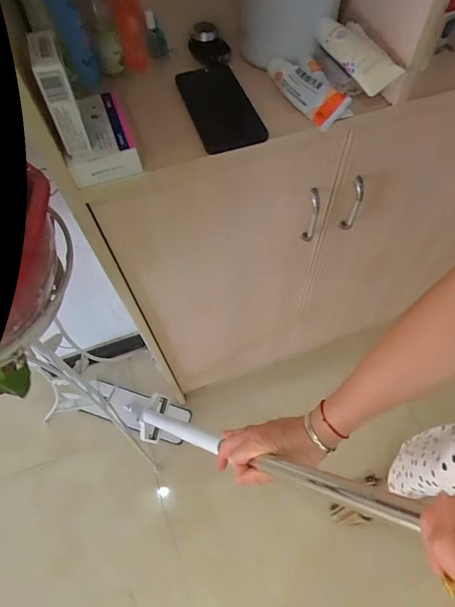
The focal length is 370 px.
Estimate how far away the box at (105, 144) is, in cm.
42.7
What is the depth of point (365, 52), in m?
0.43
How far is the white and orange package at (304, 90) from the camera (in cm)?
47.1
